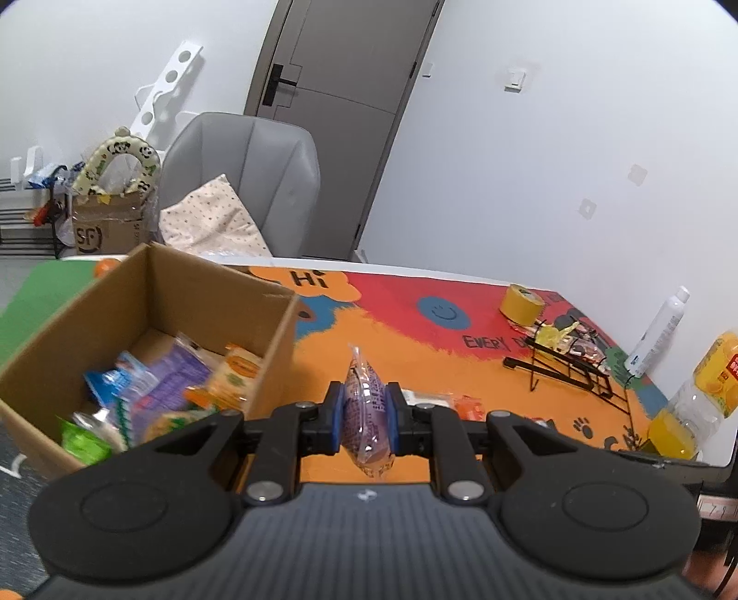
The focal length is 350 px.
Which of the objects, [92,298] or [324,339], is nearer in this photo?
[92,298]

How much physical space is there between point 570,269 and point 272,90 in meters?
1.59

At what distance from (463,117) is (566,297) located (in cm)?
92.7

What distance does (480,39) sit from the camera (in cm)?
116.2

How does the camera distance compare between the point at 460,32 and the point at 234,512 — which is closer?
the point at 234,512

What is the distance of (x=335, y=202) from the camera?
2002mm

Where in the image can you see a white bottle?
[655, 337]

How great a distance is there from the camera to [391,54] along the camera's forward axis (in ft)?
5.01

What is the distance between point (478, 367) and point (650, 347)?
487 mm

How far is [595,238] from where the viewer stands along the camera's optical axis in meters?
0.81

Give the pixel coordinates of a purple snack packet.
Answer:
(366, 416)

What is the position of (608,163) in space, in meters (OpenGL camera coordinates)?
(0.699, 0.418, -0.745)

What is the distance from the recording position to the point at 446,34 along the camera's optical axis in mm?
1376

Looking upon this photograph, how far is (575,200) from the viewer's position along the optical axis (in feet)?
2.83

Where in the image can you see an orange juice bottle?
[692, 402]

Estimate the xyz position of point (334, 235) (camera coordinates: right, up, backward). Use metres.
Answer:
(-0.197, 0.462, -2.138)

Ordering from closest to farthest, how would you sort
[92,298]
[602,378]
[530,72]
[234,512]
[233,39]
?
[234,512] < [92,298] < [602,378] < [530,72] < [233,39]

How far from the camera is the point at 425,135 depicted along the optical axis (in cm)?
157.6

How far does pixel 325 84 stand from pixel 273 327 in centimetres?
173.7

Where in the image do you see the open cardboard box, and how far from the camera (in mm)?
[272,360], 215 mm

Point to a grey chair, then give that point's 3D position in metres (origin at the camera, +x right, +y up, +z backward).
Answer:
(245,185), at (-0.358, 0.366, -0.932)

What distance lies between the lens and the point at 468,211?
1.31 meters
